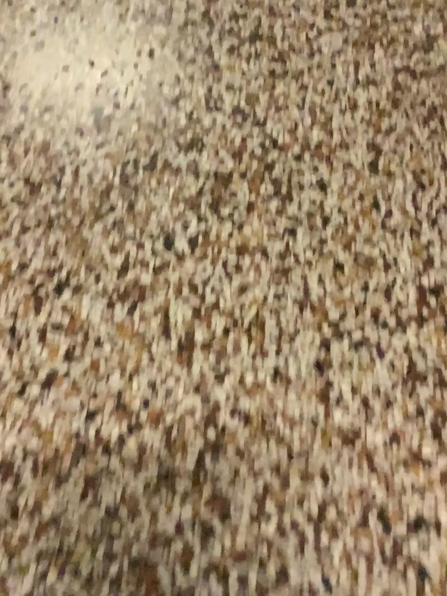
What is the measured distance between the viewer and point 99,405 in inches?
45.2

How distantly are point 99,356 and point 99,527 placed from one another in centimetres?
26

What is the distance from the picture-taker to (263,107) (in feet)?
4.70

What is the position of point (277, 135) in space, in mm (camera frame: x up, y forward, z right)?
(309, 1401, 103)

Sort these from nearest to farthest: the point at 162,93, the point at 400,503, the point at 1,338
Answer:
the point at 400,503, the point at 1,338, the point at 162,93

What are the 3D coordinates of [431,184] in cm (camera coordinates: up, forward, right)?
(21, 137, 38)

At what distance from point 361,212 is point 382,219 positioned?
4 cm

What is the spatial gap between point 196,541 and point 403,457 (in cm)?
33

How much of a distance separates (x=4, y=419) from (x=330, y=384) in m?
0.50

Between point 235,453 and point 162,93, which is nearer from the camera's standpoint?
point 235,453

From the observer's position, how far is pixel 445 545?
1.08 meters

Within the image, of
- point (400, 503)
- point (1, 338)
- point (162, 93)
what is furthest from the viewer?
point (162, 93)

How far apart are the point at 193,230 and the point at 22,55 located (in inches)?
21.1

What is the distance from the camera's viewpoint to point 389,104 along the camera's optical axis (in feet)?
4.77

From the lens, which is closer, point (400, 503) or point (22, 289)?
point (400, 503)

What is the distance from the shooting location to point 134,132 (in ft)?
4.55

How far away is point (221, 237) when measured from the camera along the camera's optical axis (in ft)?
4.25

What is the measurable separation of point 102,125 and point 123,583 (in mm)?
804

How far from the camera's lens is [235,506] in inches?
42.9

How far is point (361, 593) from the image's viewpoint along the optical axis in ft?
3.44

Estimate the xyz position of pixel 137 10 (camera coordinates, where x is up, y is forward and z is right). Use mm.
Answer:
(611, 1541, -182)

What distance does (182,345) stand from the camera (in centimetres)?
120

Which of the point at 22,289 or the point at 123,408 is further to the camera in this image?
the point at 22,289
